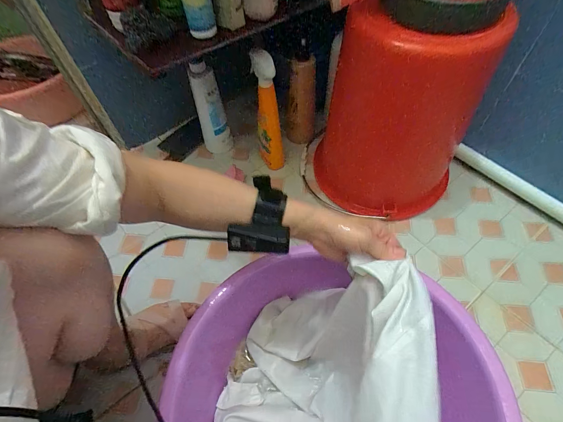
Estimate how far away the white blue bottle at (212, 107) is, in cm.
71.7
